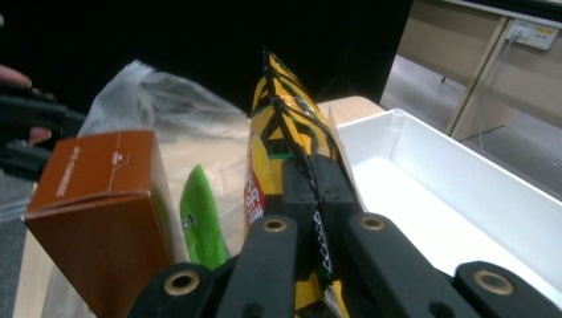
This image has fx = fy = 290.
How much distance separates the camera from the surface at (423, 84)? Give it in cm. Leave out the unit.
221.1
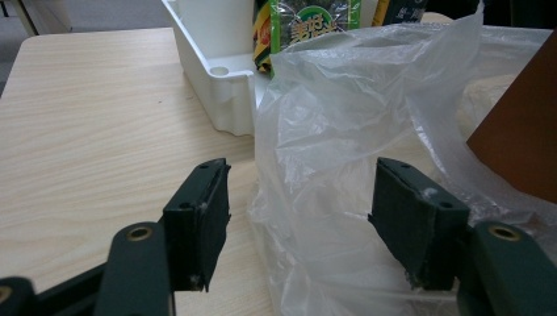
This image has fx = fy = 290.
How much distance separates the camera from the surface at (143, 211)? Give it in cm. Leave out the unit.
22.3
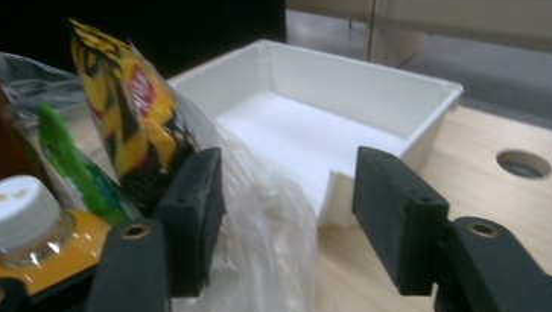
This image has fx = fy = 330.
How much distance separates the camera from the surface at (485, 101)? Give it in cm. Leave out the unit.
159.7
